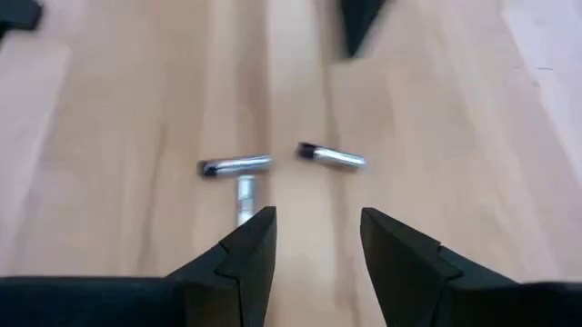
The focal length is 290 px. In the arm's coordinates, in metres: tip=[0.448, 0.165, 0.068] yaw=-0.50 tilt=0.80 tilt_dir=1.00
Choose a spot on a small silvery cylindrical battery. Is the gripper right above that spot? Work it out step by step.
Small silvery cylindrical battery: at (314, 153)
Going straight down, the gripper lands at: (301, 246)
Error right in the picture ≈ 0.008 m
Error up in the picture ≈ 0.059 m
Picture right, in the arm's axes = (cos(yaw), sin(yaw)) = (cos(-0.50), sin(-0.50)) = (0.878, -0.479)
Picture up, in the arm's axes = (-sin(yaw), cos(yaw)) = (0.479, 0.878)
Move = error right × picture right + error up × picture up = 0.008 × (0.878, -0.479) + 0.059 × (0.479, 0.878) = (0.035, 0.048) m
New position = tip + move = (0.448, 0.165) + (0.035, 0.048) = (0.483, 0.213) m
Length of the move = √(0.035² + 0.048²) = 0.059 m
Lined up (within 0.02 m)? 0.059 ≥ 0.02, so no
